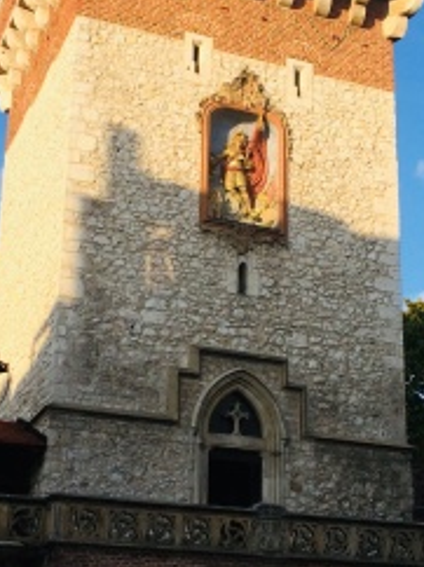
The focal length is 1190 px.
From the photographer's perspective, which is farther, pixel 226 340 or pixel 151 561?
pixel 226 340

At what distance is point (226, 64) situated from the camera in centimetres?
2685

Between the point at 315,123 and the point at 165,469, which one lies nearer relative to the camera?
the point at 165,469

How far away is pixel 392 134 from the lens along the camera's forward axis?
28.1 meters

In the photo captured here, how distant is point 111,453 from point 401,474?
6337mm

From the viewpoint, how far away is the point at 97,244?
78.9ft

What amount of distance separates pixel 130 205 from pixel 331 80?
6309 mm

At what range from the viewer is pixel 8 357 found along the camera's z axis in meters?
27.5

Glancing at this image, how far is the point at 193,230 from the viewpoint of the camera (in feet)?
82.5

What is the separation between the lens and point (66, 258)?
77.5 ft

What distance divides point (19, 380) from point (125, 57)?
287 inches

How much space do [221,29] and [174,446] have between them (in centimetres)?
980

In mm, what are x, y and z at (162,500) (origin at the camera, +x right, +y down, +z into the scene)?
(-906, 3996, 21903)

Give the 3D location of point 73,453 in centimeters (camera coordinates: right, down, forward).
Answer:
(-258, 317, 2226)

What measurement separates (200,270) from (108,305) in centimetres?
223

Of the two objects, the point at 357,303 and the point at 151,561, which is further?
the point at 357,303

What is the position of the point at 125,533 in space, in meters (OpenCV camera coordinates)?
(-1.46, 4.20, 19.97)

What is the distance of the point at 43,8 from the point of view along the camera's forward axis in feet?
93.6

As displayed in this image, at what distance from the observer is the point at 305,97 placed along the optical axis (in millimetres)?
27468

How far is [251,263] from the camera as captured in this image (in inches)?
1001

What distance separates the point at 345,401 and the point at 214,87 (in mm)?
7471
